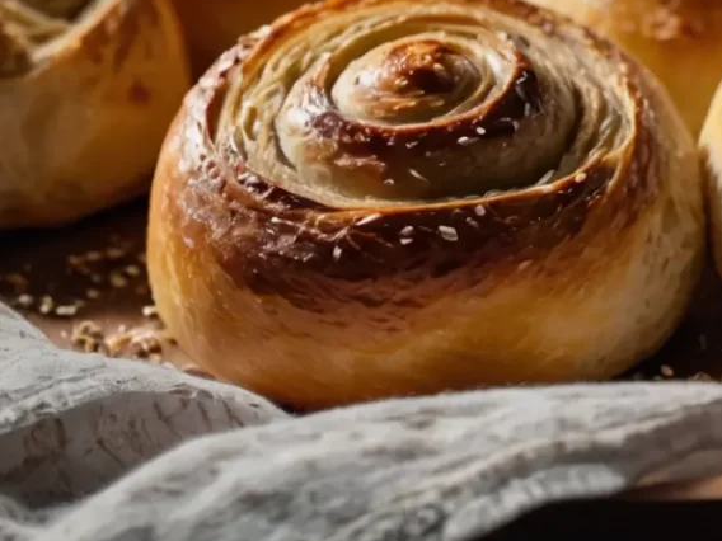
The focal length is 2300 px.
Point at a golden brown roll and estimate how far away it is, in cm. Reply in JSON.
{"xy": [421, 200], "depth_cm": 40.8}
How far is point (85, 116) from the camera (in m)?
0.464
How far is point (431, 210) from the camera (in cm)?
40.1
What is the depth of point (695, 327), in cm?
44.3
